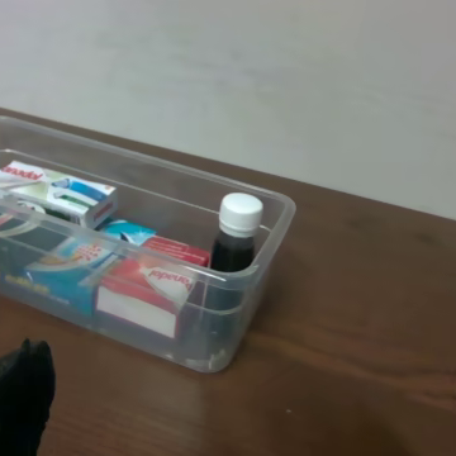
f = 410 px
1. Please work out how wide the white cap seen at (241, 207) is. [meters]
Roughly 0.027 meters.
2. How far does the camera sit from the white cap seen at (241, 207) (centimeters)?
Approximately 28.2 centimeters.
